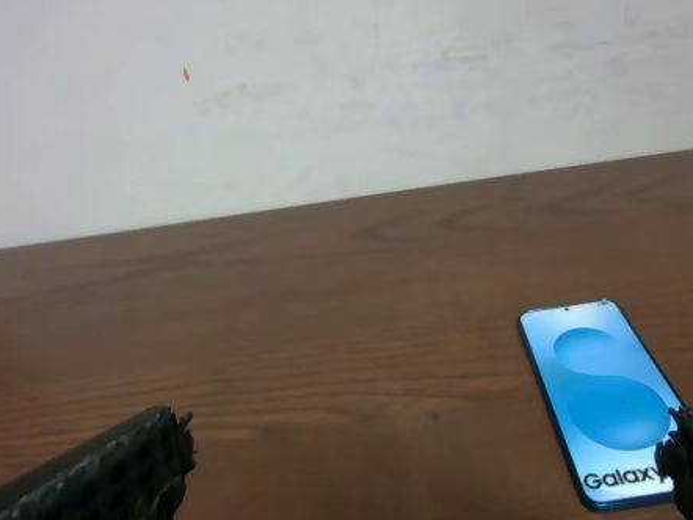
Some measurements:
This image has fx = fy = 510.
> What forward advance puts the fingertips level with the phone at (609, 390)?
~17.2 cm
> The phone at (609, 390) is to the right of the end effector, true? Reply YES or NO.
YES
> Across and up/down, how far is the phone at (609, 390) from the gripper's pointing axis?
right: 11.4 cm / down: 13.8 cm
